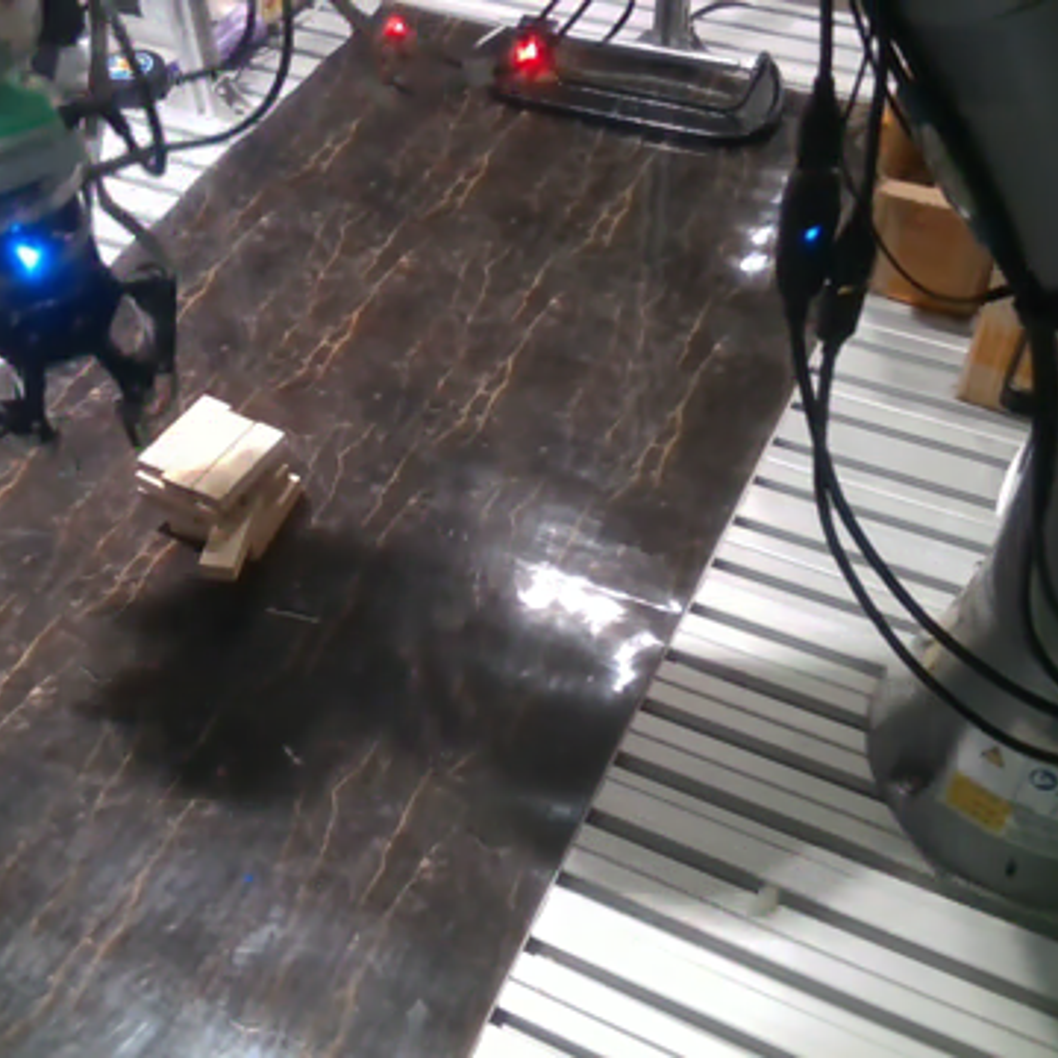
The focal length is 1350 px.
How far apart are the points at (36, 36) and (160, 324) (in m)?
0.17
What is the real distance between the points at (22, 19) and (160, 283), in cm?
16.9
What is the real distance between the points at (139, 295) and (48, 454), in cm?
11.1
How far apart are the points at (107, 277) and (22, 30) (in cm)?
14.9
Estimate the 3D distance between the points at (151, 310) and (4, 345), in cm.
8.0
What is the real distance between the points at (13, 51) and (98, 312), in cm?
15.7
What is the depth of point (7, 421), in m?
0.76
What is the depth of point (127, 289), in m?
0.74
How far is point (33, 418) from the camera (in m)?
0.76
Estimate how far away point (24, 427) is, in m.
0.76
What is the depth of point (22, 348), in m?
0.72
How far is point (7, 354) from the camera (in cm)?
73.0
